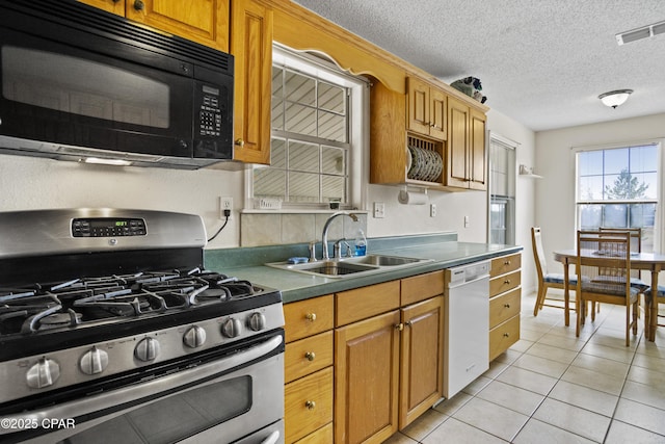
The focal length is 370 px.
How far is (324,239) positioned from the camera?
2.17m

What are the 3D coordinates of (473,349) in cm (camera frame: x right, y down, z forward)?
(92, 83, 240)

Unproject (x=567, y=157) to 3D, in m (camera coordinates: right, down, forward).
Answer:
(3.35, -0.92, 5.25)

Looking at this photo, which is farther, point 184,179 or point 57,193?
point 184,179

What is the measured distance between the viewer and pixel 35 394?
2.59ft

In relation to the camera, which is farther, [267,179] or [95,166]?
[267,179]

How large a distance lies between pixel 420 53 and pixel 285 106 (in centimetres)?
123

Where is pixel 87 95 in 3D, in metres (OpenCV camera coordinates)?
(-0.76, -0.39, 1.14)

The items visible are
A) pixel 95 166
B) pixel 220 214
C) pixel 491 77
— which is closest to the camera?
pixel 95 166

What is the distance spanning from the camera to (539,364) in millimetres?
2912

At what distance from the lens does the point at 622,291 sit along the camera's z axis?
342 cm

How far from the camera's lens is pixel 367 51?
2.23m

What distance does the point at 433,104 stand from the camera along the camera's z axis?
2.76m

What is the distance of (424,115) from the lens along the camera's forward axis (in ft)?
8.72

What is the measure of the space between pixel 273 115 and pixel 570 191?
15.7 feet

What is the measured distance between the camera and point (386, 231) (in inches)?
112

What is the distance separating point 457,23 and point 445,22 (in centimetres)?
9

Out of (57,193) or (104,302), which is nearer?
(104,302)

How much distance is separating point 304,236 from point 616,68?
3.05 meters

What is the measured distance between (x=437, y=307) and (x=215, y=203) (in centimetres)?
135

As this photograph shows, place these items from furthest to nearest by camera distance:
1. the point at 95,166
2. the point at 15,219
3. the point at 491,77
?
the point at 491,77 → the point at 95,166 → the point at 15,219

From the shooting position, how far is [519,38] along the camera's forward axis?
8.50ft

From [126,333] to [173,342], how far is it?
0.12 meters
